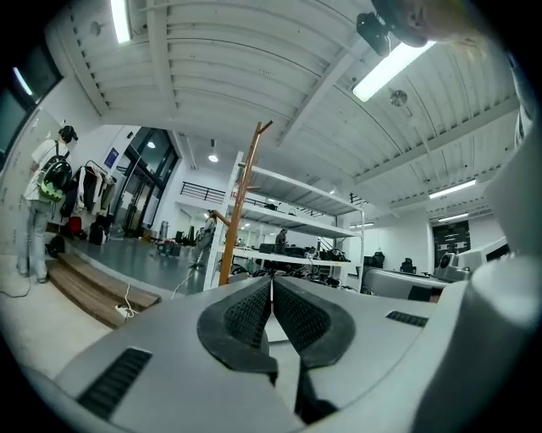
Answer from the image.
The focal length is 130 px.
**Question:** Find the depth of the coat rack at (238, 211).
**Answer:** 1.6 feet

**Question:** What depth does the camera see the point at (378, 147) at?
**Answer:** 5.4 feet

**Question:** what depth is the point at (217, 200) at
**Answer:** 21.9 feet

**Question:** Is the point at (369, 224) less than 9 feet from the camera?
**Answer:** No

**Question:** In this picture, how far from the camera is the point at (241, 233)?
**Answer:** 25.3 feet

